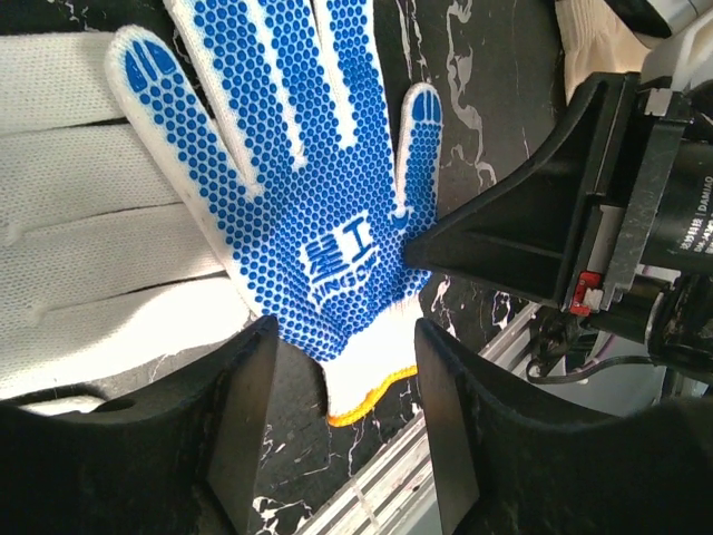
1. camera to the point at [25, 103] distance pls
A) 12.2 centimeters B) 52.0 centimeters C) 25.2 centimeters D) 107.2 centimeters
A
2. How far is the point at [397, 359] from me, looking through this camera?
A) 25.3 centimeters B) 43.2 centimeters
A
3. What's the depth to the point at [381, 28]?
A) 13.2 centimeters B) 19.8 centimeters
B
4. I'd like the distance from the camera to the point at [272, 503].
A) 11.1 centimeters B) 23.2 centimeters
B
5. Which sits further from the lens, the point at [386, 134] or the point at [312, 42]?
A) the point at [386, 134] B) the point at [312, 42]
A
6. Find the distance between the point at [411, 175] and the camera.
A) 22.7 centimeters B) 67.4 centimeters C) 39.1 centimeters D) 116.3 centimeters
A
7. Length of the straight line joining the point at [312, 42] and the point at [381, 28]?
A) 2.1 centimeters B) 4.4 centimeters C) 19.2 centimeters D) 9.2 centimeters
B
